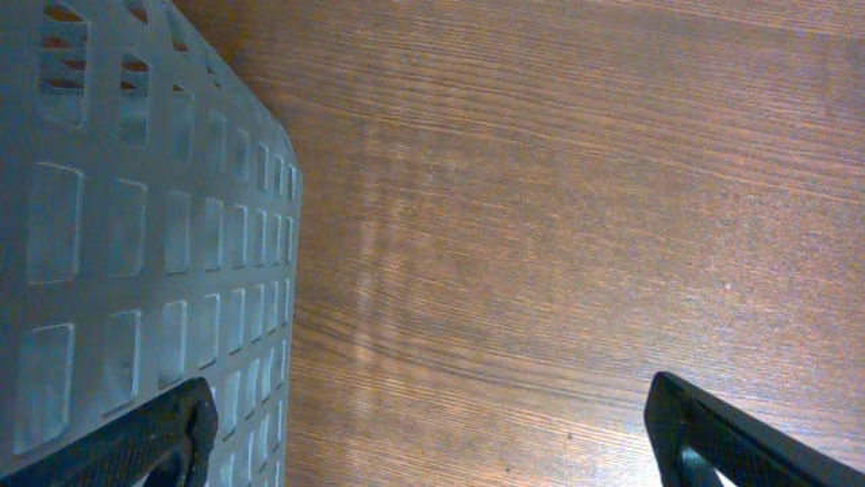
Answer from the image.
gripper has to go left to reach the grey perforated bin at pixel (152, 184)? Yes.
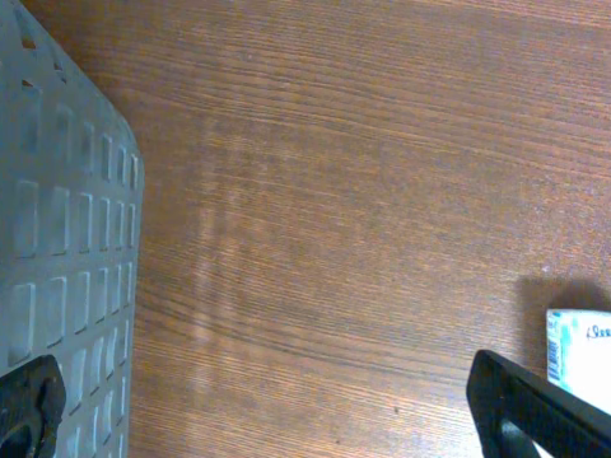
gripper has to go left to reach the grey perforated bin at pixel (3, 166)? Yes.
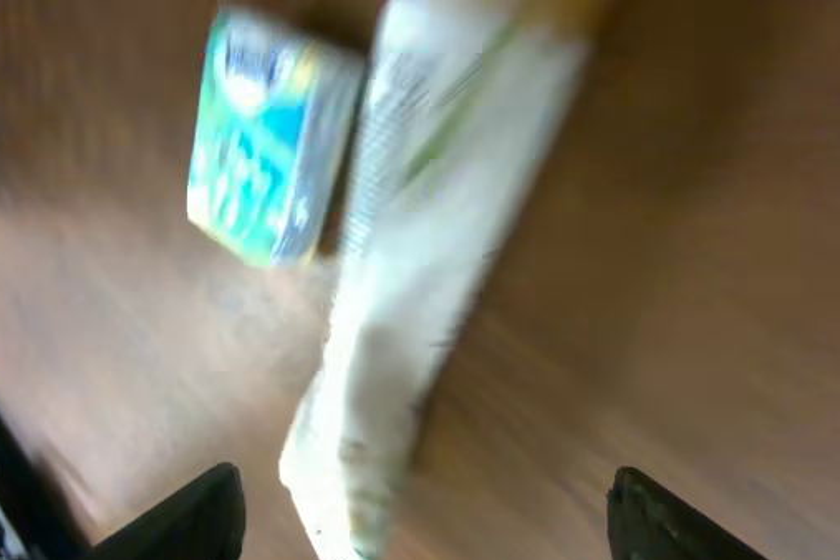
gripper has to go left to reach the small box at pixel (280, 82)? Yes.
